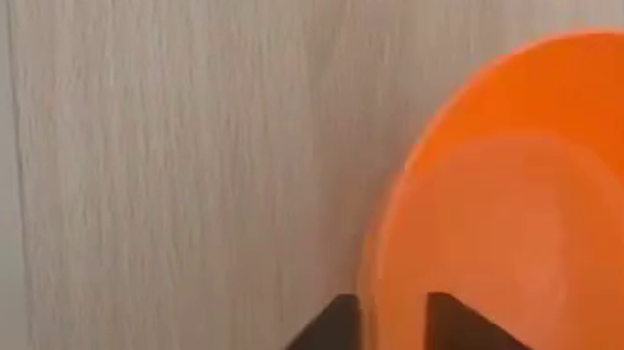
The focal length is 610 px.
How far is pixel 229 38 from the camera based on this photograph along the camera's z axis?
6.18 inches

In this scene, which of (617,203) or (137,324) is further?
(617,203)

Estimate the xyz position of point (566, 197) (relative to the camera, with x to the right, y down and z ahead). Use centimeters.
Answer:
(6.9, 0.6, 16.3)

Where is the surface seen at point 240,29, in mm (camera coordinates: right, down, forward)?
(-18, -36, 158)

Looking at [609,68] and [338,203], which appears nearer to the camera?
[609,68]

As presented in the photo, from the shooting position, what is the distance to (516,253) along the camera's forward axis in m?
0.16

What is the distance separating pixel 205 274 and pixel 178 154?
0.03 m

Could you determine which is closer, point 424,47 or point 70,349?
point 70,349

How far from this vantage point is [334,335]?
0.08 metres

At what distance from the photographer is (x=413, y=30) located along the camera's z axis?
0.17 metres

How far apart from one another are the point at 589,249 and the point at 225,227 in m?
0.10

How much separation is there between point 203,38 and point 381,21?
0.05 m

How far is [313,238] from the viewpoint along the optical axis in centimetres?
15.5

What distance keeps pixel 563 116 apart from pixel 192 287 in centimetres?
10.2

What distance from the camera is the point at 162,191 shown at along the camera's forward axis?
0.15m

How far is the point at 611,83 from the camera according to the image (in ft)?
0.47

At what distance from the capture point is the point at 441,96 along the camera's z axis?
16.8 cm

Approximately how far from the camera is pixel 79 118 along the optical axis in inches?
5.77

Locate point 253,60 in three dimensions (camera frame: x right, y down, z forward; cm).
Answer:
(-1.4, -2.9, 15.8)

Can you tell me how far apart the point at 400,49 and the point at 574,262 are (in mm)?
75
